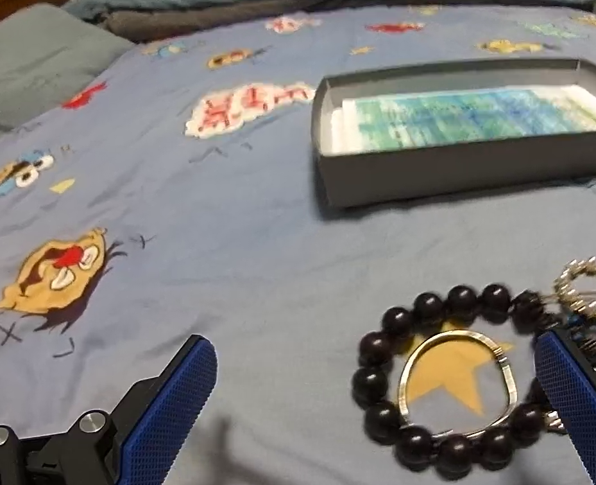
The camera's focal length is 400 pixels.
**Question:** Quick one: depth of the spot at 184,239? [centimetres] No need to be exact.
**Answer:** about 25 centimetres

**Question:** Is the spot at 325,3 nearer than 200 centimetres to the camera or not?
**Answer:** yes

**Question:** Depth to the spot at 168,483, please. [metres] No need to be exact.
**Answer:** about 0.13 metres

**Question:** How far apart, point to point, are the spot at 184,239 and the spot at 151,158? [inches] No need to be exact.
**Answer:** about 6 inches

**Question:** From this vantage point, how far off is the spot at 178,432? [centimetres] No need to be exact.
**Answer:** about 9 centimetres

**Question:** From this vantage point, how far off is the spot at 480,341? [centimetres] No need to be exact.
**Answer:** about 15 centimetres

